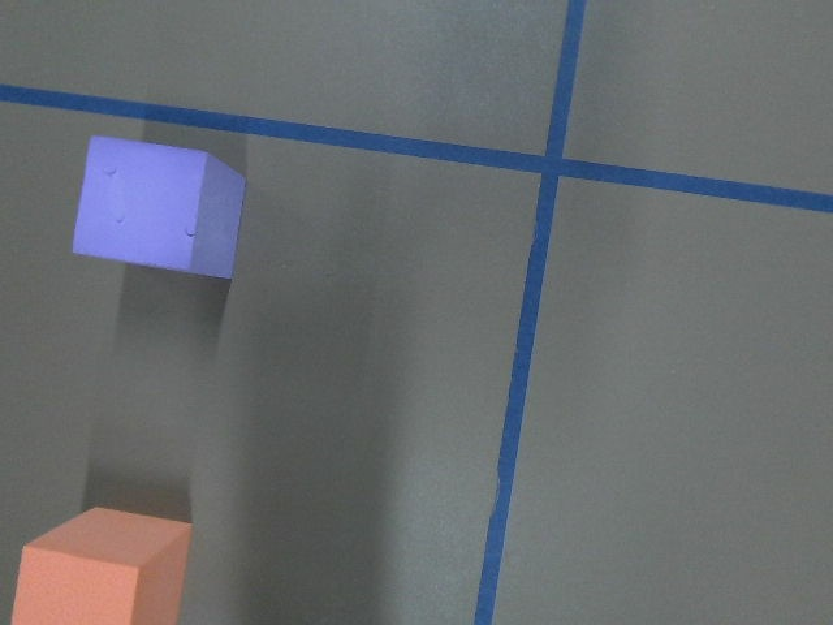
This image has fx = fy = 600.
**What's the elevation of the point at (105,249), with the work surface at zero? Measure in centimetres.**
Relative to the work surface, the height of the point at (105,249) is 6.2 cm.

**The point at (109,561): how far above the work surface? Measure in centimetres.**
Relative to the work surface, the height of the point at (109,561) is 6.6 cm.

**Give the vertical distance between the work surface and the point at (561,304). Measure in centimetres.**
Measured up from the work surface, the point at (561,304) is at 0.0 cm.

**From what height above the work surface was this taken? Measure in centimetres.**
The lens's height over the work surface is 35.5 cm.

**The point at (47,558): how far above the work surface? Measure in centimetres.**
The point at (47,558) is 6.8 cm above the work surface.

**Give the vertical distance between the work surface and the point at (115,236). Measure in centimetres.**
The point at (115,236) is 6.2 cm above the work surface.

